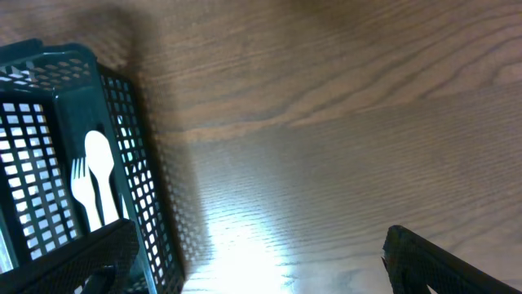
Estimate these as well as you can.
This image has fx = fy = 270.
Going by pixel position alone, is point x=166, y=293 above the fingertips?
no
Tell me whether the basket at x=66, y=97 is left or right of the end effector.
left
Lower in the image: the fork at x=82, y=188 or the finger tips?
the finger tips
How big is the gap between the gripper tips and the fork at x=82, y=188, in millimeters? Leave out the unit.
298
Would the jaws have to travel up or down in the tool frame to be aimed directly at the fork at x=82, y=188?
down
